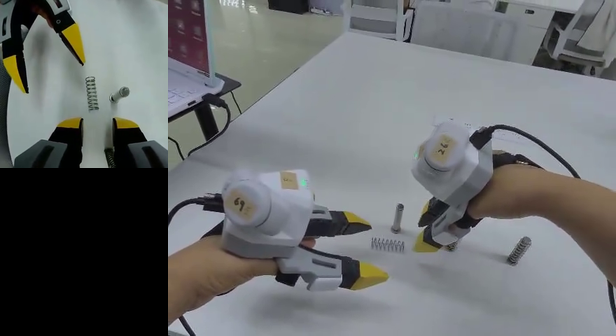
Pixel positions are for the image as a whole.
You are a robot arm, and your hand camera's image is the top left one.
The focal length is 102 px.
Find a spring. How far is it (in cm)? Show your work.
Pixel: (91, 93)
Edges: (90, 76), (93, 110)
Span in the image = √((93 − 90)² + (110 − 76)²) = 34 px
Real span ≈ 5.6 cm
Distance from the camera = focal length × real span / span in the image = 102 × 5.6 / 34 = 16.8 cm
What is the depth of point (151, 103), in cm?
15.6
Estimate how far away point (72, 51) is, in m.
0.111
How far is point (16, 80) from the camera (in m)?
0.090
